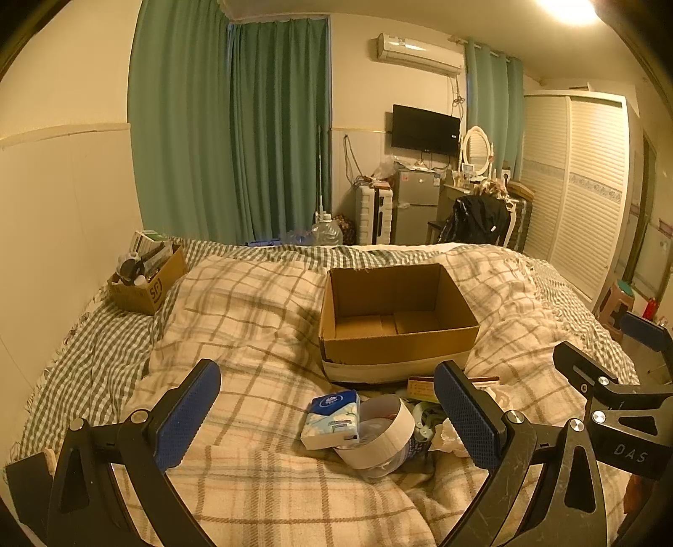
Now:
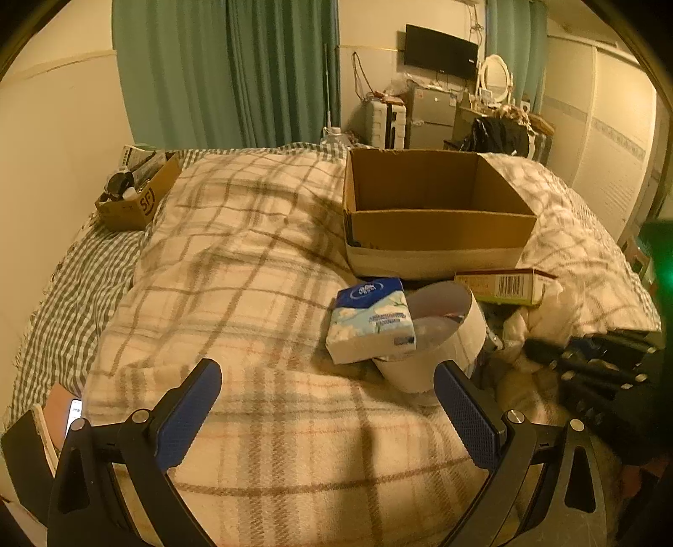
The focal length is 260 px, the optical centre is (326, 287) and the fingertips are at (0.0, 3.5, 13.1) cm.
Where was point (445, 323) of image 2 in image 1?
[383, 423]
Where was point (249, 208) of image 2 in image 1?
[246, 320]
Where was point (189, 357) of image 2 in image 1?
[209, 440]
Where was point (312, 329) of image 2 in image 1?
[293, 426]
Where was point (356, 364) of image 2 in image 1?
[321, 450]
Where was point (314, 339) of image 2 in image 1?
[294, 433]
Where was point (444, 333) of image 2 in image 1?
[378, 432]
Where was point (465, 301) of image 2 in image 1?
[397, 409]
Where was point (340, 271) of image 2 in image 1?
[317, 379]
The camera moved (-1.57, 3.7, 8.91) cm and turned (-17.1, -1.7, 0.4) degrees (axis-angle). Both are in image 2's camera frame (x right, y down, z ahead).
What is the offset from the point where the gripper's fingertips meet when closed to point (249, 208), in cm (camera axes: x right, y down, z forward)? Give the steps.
In image 1: (246, 320)
Lens distortion: too large to triangulate
Depth ~ 33.1 cm
Right of the camera ~ -10.5 cm
Down from the camera ~ -10.8 cm
From the fingertips = (right, down, depth) - fingertips = (-10.5, -10.8, 33.1) - (0.0, 3.5, 13.1) = (-10.5, -14.3, 20.0) cm
Between the fingers? no
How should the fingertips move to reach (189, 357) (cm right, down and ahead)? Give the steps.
In image 1: (209, 440)
Lens distortion: too large to triangulate
Depth ~ 14.4 cm
Right of the camera ~ -8.7 cm
Down from the camera ~ 4.4 cm
From the fingertips = (right, down, depth) - fingertips = (-8.7, 4.4, 14.4) - (0.0, 3.5, 13.1) = (-8.7, 0.9, 1.3) cm
Between the fingers? no
